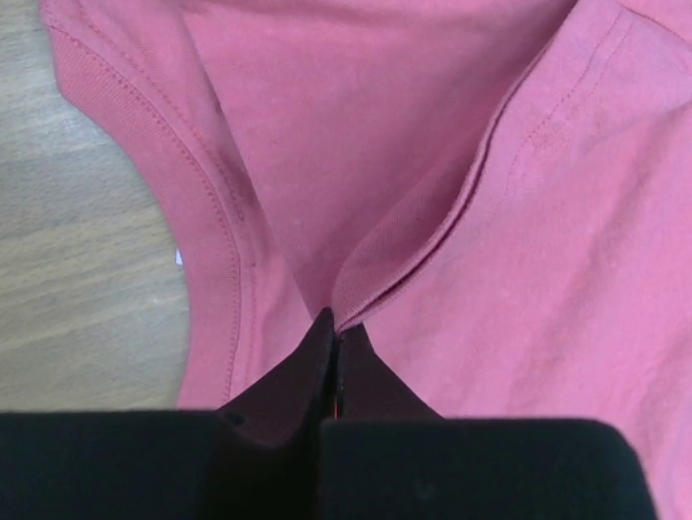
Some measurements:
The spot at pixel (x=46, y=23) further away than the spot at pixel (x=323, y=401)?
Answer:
yes
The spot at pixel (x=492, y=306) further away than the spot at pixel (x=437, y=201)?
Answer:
yes
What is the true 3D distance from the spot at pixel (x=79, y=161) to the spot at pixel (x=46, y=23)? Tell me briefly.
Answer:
47 mm or so.
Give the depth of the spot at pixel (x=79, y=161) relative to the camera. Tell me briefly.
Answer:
196 mm.
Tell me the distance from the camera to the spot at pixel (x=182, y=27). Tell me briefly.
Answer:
Maybe 188 mm.
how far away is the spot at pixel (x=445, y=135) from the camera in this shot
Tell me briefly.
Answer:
About 206 mm.
